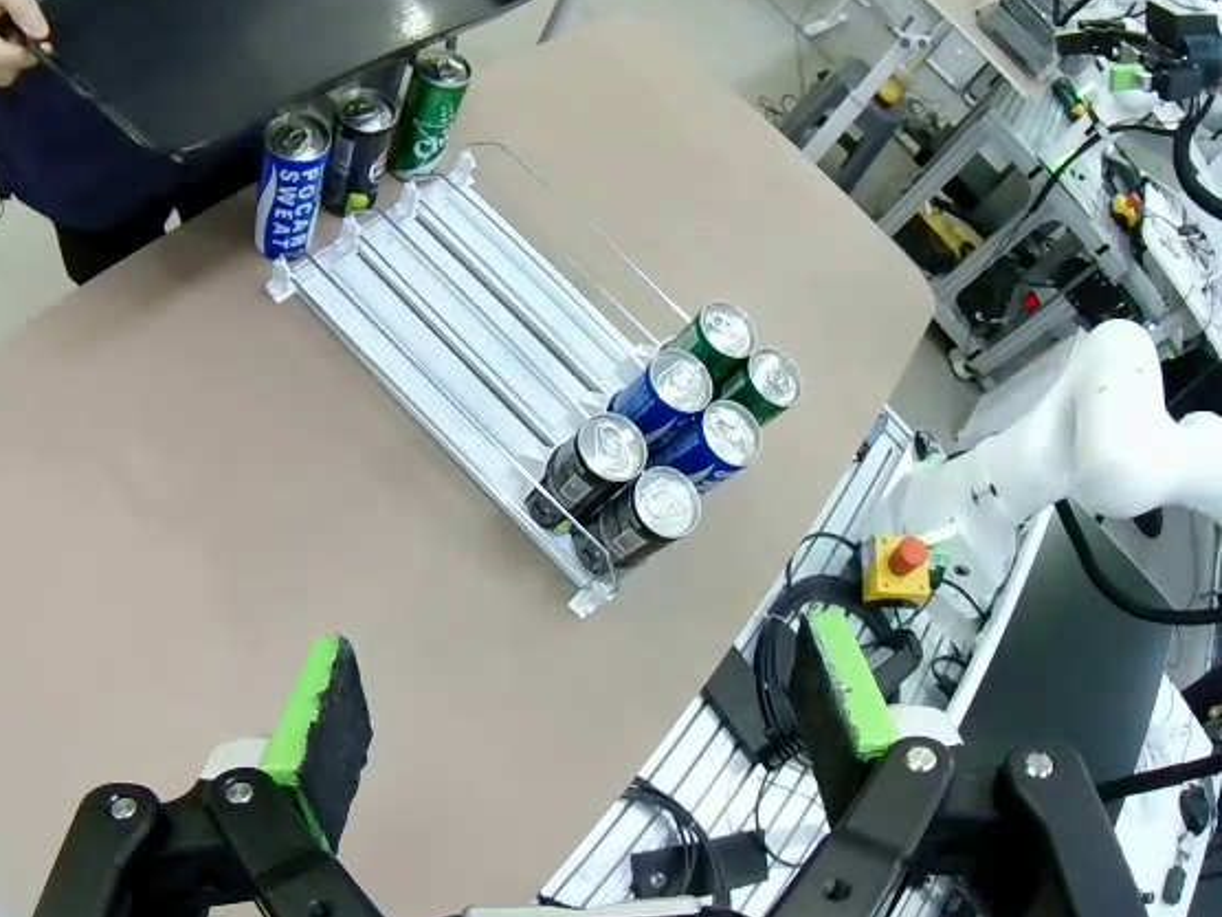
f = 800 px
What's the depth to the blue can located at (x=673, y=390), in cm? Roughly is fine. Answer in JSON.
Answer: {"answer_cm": 56}
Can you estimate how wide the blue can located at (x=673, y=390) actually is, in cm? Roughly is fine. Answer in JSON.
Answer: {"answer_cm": 7}
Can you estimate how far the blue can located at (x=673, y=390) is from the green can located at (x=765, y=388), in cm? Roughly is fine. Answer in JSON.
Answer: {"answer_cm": 9}
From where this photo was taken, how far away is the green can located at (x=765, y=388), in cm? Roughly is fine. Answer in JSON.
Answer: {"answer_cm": 59}
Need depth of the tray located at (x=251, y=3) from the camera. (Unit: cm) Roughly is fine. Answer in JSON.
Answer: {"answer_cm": 55}
